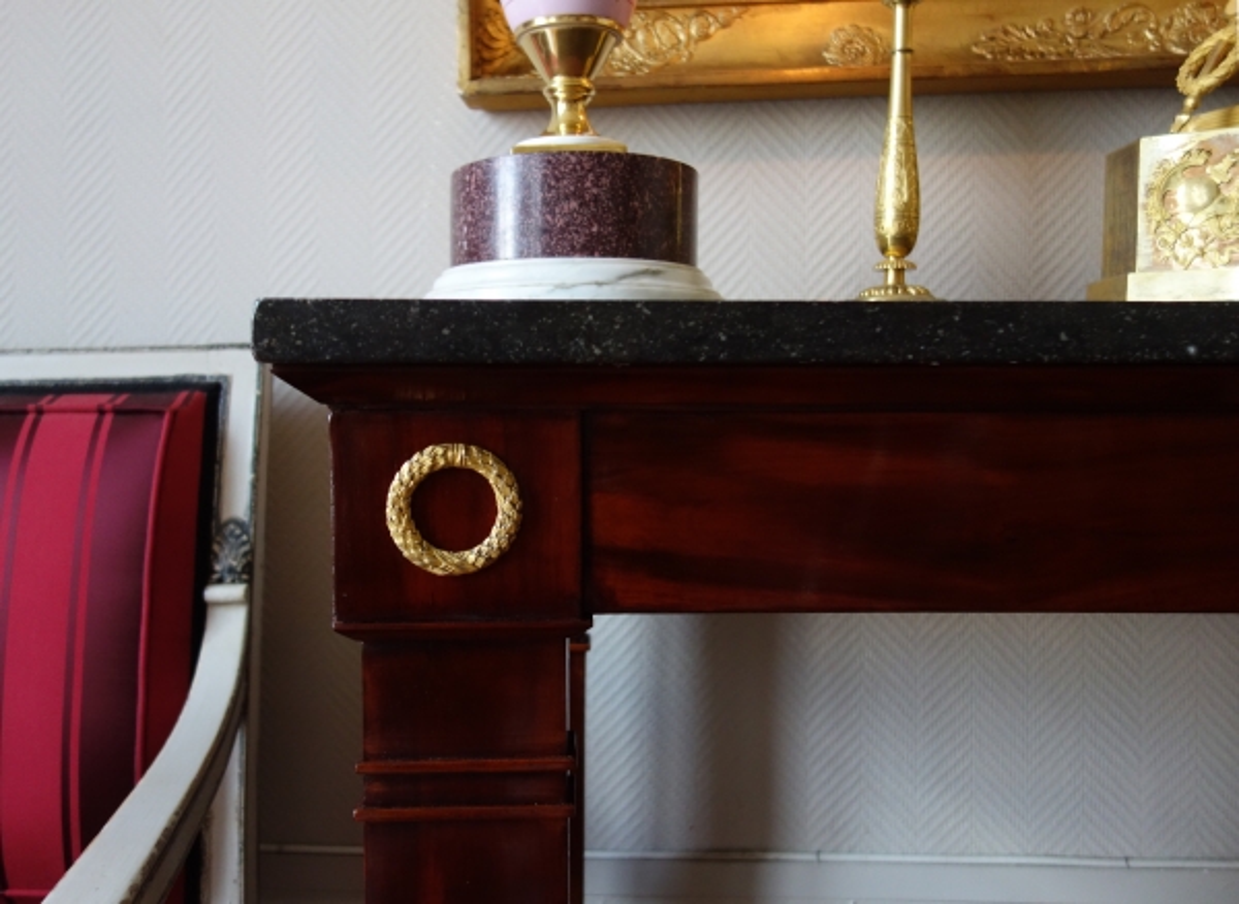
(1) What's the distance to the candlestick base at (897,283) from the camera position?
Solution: The depth is 113.0 cm.
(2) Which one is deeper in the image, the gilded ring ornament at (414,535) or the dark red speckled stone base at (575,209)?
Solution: The dark red speckled stone base, I'd say.
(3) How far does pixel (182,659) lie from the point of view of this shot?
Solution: I'd estimate 117.0 cm.
